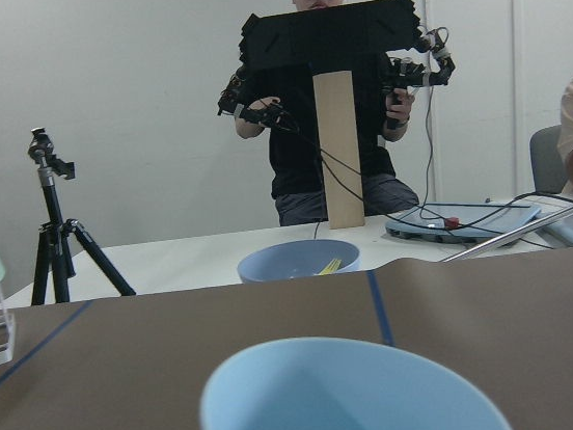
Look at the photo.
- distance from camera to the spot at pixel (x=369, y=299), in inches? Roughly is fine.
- 22 inches
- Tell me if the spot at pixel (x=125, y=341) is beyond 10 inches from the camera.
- Yep
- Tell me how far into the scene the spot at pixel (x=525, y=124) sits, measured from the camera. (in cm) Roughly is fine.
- 245 centimeters
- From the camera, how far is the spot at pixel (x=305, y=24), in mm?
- 1147 millimeters
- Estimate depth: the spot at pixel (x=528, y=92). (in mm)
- 2414 millimeters
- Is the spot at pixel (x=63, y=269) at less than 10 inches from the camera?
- Nope
